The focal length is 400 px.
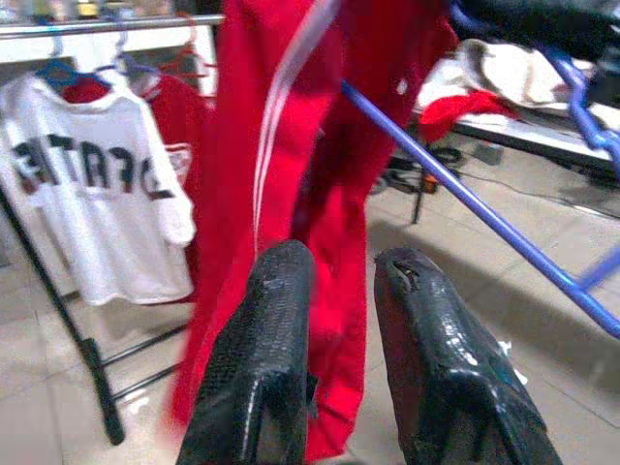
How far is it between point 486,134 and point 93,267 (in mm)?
913

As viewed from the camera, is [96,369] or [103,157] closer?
[103,157]

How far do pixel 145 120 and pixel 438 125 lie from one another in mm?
568

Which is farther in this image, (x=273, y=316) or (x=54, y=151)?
(x=54, y=151)

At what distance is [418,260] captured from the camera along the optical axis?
8.5 cm

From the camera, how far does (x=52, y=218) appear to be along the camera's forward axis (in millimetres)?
874

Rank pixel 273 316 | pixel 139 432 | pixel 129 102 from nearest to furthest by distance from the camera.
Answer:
pixel 273 316, pixel 129 102, pixel 139 432

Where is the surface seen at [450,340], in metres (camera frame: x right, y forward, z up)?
(0.022, 0.063, -0.018)

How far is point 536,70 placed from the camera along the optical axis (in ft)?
2.349

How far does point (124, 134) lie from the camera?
737 mm

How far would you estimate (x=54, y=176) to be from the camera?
2.666 feet

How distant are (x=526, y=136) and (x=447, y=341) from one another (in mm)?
783

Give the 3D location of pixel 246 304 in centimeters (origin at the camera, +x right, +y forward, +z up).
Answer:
(-1.2, 7.1, -1.3)

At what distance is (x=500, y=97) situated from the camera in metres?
0.781

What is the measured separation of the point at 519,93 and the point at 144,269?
886 mm

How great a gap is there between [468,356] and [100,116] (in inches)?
32.52

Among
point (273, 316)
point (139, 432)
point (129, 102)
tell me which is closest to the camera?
point (273, 316)

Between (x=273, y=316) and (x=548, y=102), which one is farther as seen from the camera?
(x=548, y=102)

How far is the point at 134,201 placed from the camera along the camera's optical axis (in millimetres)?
815

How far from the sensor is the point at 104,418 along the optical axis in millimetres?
958

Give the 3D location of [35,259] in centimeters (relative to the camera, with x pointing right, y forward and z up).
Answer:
(-58.5, 82.3, -5.8)

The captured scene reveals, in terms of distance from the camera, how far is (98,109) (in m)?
0.725

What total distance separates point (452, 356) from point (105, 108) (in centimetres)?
81.4
